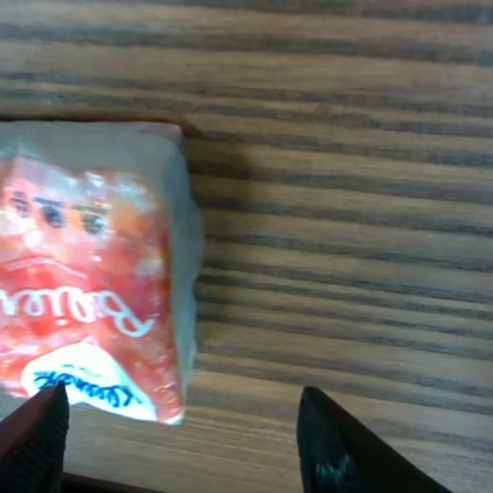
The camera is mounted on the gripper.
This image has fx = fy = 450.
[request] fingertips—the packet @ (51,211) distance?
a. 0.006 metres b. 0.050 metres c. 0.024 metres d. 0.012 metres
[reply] b
